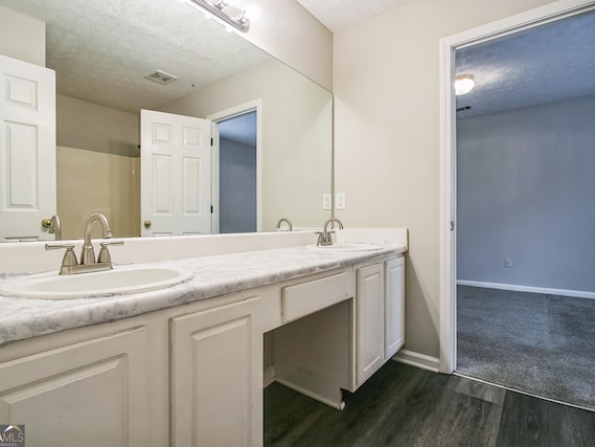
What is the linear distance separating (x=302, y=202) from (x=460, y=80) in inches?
78.5

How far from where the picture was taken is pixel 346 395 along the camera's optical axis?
5.29 feet

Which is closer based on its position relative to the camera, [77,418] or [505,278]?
[77,418]

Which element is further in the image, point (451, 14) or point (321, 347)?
point (451, 14)

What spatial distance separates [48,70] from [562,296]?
16.4ft

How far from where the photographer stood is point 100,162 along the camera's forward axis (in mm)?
1111

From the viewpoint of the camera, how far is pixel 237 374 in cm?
86

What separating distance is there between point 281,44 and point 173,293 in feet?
5.87

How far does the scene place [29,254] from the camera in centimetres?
95

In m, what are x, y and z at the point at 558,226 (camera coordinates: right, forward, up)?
(3.22, 3.74, -0.04)

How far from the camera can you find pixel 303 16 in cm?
206

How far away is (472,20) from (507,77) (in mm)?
1785

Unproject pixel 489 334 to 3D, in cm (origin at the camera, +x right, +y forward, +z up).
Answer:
(156, 245, -90)

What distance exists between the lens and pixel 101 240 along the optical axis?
109 cm

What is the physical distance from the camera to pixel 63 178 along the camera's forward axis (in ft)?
3.36

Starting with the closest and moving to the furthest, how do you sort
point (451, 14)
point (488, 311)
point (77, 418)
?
1. point (77, 418)
2. point (451, 14)
3. point (488, 311)

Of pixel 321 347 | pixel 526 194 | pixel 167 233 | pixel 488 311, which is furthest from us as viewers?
pixel 526 194

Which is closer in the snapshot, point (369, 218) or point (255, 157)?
point (255, 157)

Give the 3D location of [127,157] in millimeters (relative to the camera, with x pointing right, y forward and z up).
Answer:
(-684, 1183, 264)

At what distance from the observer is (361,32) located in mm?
2202

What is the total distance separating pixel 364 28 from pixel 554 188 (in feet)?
10.7

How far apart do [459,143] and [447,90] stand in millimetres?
2955

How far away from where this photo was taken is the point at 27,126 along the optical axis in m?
0.95
